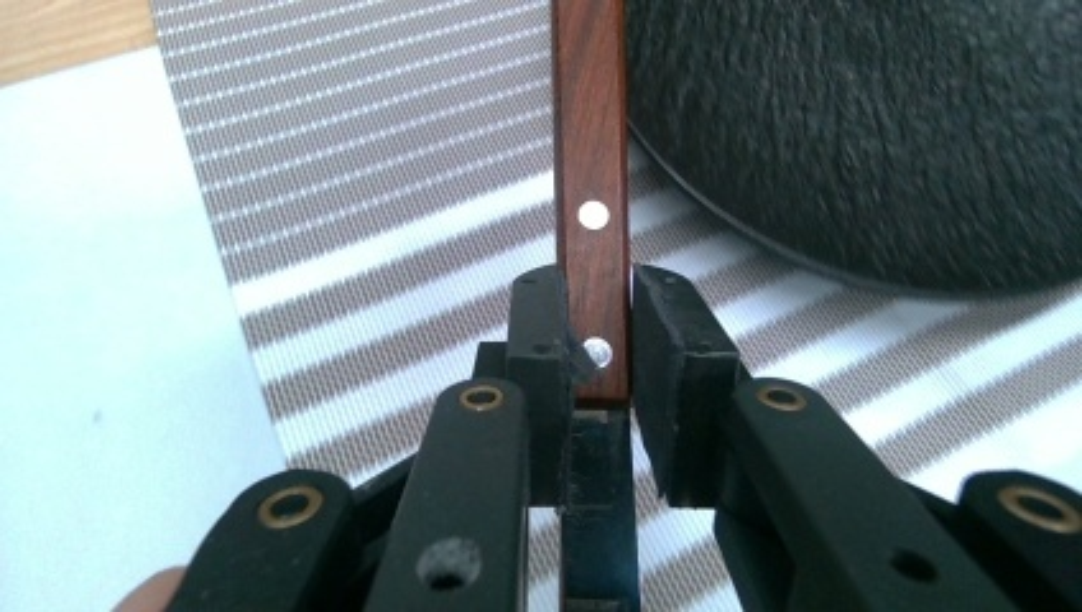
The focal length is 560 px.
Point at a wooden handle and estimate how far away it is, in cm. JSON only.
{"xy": [588, 179], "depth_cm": 10.6}
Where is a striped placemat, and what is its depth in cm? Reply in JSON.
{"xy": [366, 108], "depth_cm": 19.7}
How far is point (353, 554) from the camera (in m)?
0.061
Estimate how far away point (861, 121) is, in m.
0.196
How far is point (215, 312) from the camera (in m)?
0.165
